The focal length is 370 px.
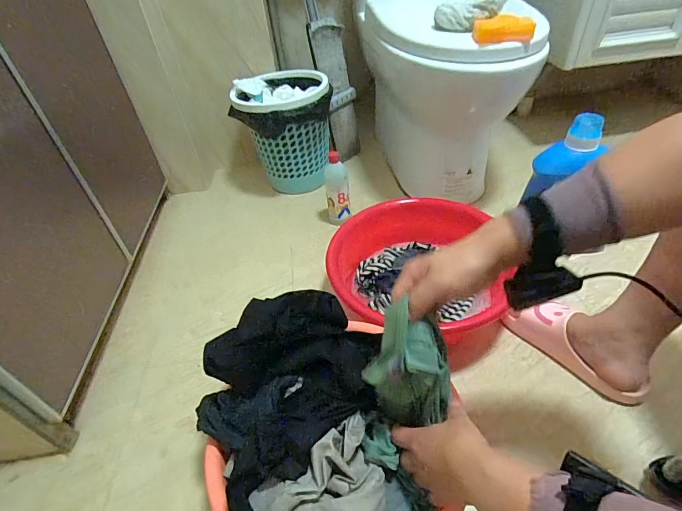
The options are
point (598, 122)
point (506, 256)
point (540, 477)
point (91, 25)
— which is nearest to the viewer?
point (540, 477)

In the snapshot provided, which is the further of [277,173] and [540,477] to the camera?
[277,173]

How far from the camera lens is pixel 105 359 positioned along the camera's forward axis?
761 mm

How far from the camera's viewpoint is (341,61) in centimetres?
108.6

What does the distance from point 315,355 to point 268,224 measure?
0.59 m

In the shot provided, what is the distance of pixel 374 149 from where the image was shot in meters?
1.26

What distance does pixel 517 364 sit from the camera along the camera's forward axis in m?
0.68

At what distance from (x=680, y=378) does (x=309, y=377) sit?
0.64 m

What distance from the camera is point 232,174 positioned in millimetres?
1231

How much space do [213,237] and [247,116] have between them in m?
0.34

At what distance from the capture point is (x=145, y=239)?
102.3 centimetres

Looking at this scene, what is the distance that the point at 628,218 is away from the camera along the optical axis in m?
0.34

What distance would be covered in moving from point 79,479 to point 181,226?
2.137ft

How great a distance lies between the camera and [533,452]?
0.60 metres

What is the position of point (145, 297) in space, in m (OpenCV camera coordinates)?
(-0.455, 0.098, 0.872)

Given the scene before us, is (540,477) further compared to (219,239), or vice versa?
(219,239)

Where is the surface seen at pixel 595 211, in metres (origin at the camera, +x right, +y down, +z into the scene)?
(0.235, -0.040, 0.346)

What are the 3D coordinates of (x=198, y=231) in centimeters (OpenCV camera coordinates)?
(-40.8, -6.9, 107.3)

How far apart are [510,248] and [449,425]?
0.20 m

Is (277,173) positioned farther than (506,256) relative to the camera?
Yes

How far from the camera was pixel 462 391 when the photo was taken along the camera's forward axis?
65.4 cm

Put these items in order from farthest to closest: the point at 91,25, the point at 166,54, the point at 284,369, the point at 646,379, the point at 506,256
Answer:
the point at 166,54
the point at 91,25
the point at 646,379
the point at 284,369
the point at 506,256

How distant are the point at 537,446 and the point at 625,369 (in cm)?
18.5
